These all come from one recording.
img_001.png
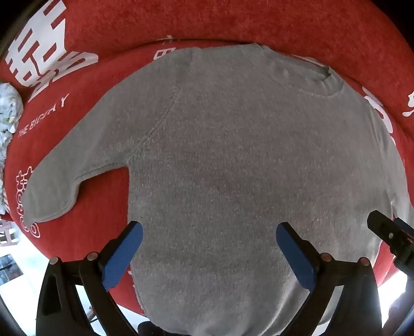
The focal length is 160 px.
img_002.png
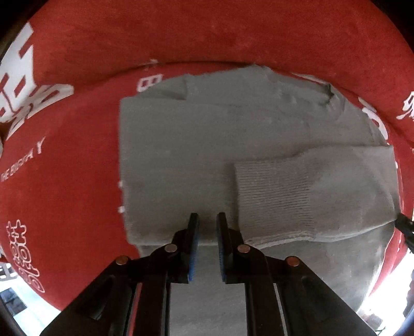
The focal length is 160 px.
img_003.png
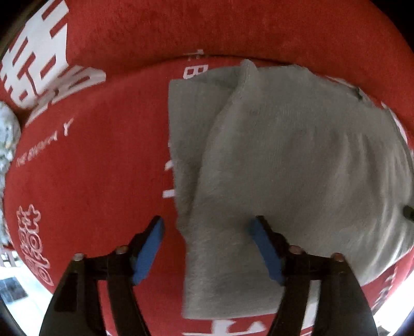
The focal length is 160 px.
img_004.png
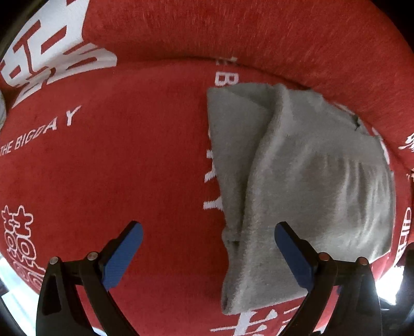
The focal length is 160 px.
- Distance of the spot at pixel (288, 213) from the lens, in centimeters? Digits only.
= 14.7
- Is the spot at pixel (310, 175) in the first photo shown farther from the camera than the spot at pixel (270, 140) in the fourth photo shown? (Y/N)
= N
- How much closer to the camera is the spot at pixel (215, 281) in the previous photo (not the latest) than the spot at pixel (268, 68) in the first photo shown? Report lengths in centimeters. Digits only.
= 4.2
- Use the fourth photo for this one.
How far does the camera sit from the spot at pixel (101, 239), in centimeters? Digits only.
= 14.7
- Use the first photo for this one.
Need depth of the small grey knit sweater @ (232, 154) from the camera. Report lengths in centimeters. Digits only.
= 14.5
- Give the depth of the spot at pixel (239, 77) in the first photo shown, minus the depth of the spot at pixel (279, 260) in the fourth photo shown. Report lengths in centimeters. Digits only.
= 2.2
